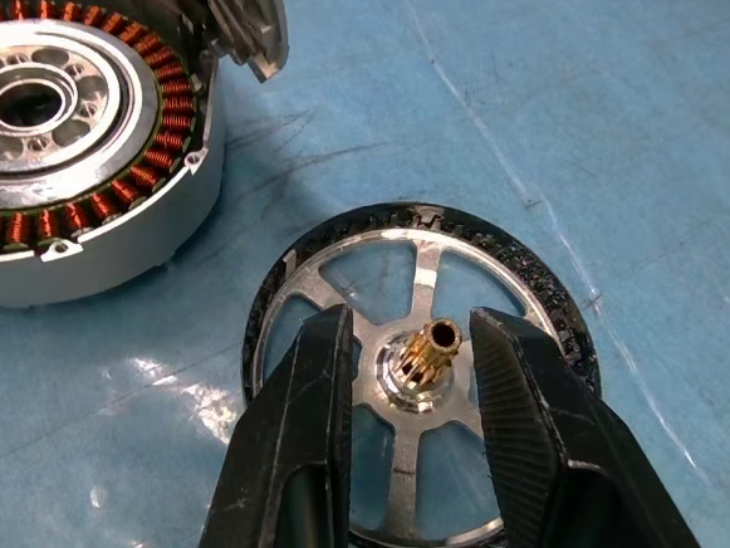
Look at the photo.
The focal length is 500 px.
closer: pixel [456, 284] or pixel [133, 179]:
pixel [133, 179]
closer: pixel [266, 391] or the spoked rotor @ [419, 373]:
pixel [266, 391]
closer: pixel [217, 381] or pixel [430, 108]:
pixel [217, 381]
pixel [76, 378] distance from viewpoint:
4.6 inches
measured depth of pixel [102, 175]:
4.5 inches
the spoked rotor @ [419, 373] distance from pixel [430, 108]:
4.1 inches
pixel [266, 391] → pixel [133, 179] length:
3.0 inches
